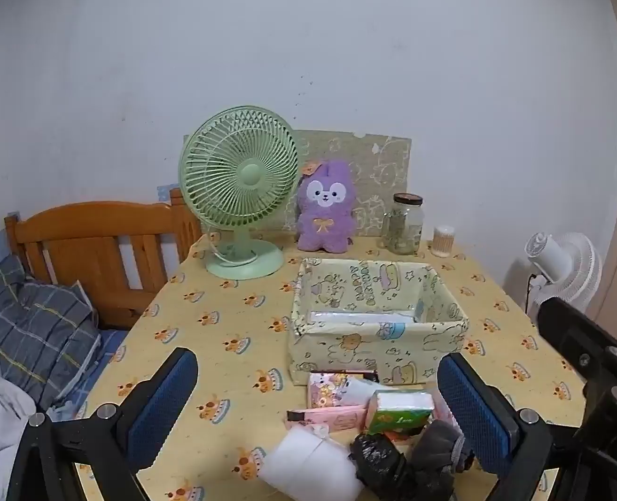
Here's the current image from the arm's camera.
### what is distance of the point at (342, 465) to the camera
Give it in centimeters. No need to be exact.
20 cm

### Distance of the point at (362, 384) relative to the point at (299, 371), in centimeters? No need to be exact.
8 cm

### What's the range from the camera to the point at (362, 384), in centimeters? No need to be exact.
25 cm

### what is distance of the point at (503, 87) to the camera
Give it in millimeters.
607 mm

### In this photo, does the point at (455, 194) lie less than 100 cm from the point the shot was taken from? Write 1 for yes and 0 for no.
1

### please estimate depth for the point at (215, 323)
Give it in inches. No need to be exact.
17 in

